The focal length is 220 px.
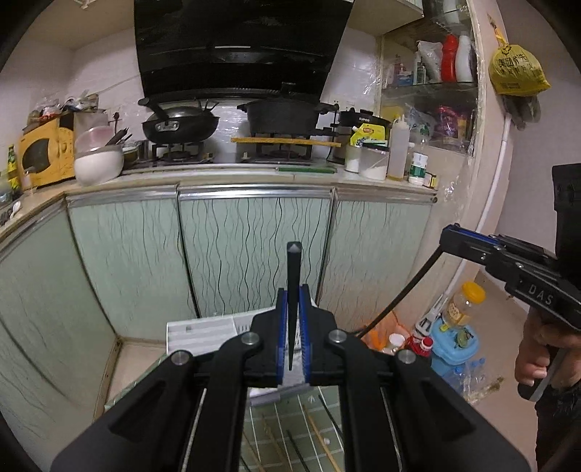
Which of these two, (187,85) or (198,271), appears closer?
(198,271)

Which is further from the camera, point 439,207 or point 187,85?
point 187,85

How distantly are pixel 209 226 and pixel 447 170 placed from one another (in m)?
0.84

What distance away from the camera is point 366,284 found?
2.716 feet

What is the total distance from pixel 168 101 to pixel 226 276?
0.90 m

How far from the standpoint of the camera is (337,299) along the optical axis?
0.83 m

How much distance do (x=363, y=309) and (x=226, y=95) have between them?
118.1cm

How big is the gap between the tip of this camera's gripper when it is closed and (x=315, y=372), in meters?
0.07

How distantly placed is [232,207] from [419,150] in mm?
708

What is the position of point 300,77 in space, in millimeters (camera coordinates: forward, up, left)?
(831, 755, -46)

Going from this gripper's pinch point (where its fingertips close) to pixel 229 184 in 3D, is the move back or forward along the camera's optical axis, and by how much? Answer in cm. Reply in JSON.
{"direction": "forward", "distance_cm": 44.4}

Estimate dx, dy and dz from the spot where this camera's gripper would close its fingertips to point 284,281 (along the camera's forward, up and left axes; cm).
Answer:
(62.4, -10.2, 1.9)

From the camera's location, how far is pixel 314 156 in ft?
3.69

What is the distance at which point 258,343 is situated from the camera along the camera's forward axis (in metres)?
0.08

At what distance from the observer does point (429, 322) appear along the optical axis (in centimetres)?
75.5

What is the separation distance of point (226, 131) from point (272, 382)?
1.16m

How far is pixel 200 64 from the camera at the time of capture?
2.280 feet

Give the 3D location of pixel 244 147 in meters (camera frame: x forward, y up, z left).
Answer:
(1.058, 0.480, 0.234)

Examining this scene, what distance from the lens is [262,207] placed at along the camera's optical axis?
62.1 centimetres

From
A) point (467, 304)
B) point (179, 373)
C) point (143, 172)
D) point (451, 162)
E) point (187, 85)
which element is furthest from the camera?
point (187, 85)

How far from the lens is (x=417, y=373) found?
54mm

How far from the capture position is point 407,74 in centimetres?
76.6

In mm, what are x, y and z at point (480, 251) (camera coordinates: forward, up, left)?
(120, -8, -140)

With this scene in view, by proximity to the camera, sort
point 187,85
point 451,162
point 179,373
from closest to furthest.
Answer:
point 179,373
point 451,162
point 187,85

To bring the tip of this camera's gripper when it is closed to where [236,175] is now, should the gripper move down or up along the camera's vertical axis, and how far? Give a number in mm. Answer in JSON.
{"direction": "up", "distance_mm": 209}

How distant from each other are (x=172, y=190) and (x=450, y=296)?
1.07 meters

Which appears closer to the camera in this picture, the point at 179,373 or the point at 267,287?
the point at 179,373
